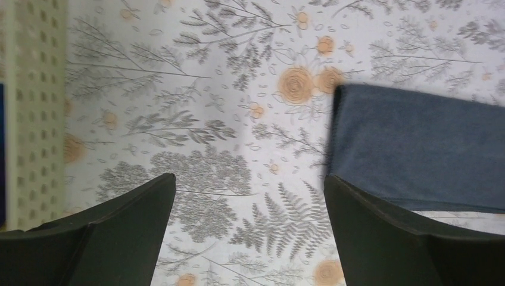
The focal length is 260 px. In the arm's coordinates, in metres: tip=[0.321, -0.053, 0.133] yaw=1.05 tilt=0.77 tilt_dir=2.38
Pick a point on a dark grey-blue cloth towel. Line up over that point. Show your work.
Dark grey-blue cloth towel: pixel (418, 142)
Spot straight below the gripper: (224, 149)
Offset right in the image ~ 0.246 m
Offset up in the image ~ 0.002 m
Image right, in the arm's axes = (cos(yaw), sin(yaw)) = (cos(1.05), sin(1.05)) = (0.498, 0.867)
Image up, in the arm's axes = (-sin(yaw), cos(yaw)) = (-0.867, 0.498)
Move = offset right * image right + offset up * image up = 0.246 * (0.498, 0.867) + 0.002 * (-0.867, 0.498) = (0.121, 0.214) m
New position = tip + move = (0.321, -0.053) + (0.121, 0.214) = (0.442, 0.161) m
Distance to move = sqrt(0.121**2 + 0.214**2) = 0.246 m
Lined up already (within 0.02 m)? 0.246 >= 0.02, so no
